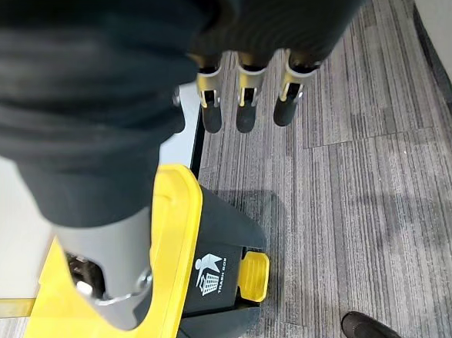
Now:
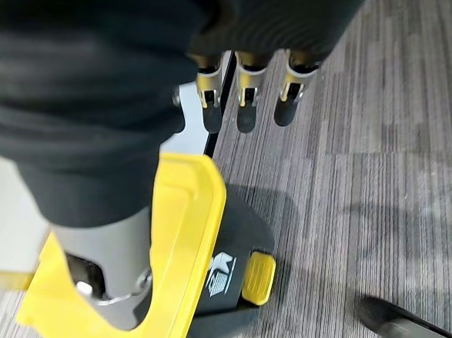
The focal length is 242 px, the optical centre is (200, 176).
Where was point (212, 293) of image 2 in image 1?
[204, 293]
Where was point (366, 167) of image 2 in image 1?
[341, 156]
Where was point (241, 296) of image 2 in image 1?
[239, 296]
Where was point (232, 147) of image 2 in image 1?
[217, 154]
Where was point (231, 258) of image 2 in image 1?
[220, 258]
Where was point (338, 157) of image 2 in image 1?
[314, 150]
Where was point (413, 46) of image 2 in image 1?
[369, 37]
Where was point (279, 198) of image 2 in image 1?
[266, 197]
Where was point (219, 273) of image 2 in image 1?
[209, 274]
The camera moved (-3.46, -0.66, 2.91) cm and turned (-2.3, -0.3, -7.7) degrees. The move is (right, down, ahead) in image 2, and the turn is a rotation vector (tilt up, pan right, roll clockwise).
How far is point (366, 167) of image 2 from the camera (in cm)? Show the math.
Same point in image 1: (341, 156)
Lens distortion: small
Without the rotation = (341, 156) rotated by (2.3, 0.3, 7.7) degrees = (345, 165)
Shift in x = 345 - 366 = -21 px
Pixels from centre = 345 - 200 = 145 px
Depth = (focal length * move right - pixels from centre * move ahead) / shift = (242 * (-3.46) - 145 * 2.91) / (-21) = (-837.32 - 421.95) / (-21) = -1259.27 / (-21) = 60.0 cm
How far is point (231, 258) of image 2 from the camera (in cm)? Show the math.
Same point in image 1: (220, 258)
Lens distortion: small
Without the rotation = (220, 258) rotated by (2.3, 0.3, 7.7) degrees = (211, 249)
Shift in x = 211 - 231 = -20 px
Pixels from centre = 211 - 200 = 11 px
Depth = (focal length * move right - pixels from centre * move ahead) / shift = (242 * (-3.46) - 11 * 2.91) / (-20) = (-837.32 - 32.01) / (-20) = -869.33 / (-20) = 43.5 cm
